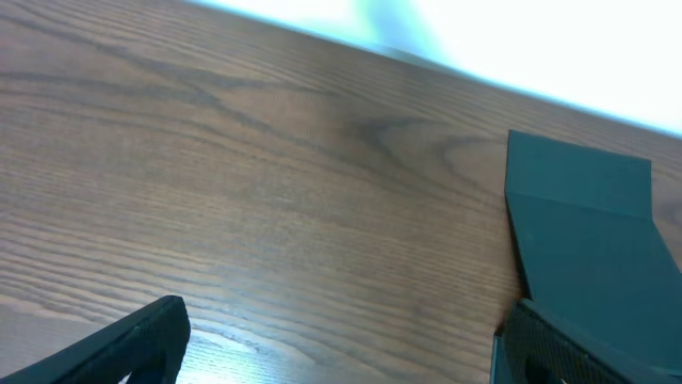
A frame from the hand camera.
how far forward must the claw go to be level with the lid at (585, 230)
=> 26.3 cm
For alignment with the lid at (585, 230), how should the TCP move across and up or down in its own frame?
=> Right 27.6 cm, then down 14.0 cm
